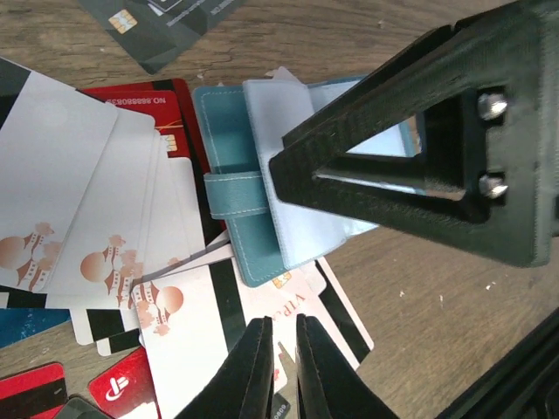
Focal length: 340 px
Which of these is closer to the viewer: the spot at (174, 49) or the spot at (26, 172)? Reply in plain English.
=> Between the spot at (174, 49) and the spot at (26, 172), the one closer to the camera is the spot at (26, 172).
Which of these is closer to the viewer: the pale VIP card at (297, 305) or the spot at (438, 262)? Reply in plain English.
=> Between the pale VIP card at (297, 305) and the spot at (438, 262), the one closer to the camera is the pale VIP card at (297, 305).
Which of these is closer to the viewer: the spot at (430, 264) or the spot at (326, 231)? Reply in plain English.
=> Between the spot at (430, 264) and the spot at (326, 231), the one closer to the camera is the spot at (326, 231).
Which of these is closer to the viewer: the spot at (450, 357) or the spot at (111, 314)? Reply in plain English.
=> Between the spot at (450, 357) and the spot at (111, 314), the one closer to the camera is the spot at (111, 314).
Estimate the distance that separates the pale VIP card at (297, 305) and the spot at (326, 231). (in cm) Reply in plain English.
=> The straight-line distance between the pale VIP card at (297, 305) and the spot at (326, 231) is 4.7 cm.
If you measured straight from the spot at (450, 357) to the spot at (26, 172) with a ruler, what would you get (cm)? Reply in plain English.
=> The direct distance between the spot at (450, 357) and the spot at (26, 172) works out to 31.1 cm.
